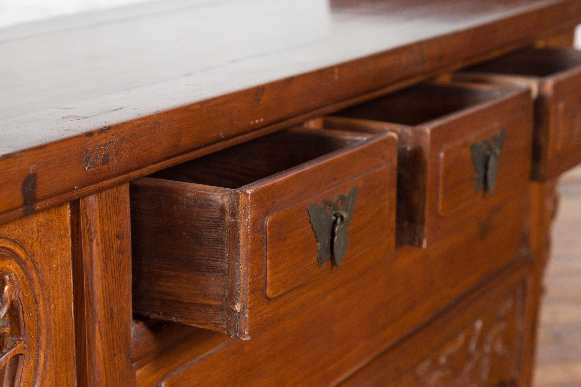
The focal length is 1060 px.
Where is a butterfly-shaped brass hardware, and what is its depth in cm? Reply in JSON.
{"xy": [333, 226], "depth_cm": 116.1}
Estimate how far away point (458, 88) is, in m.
1.563
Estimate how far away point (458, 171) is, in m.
1.374
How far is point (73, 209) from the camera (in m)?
1.020
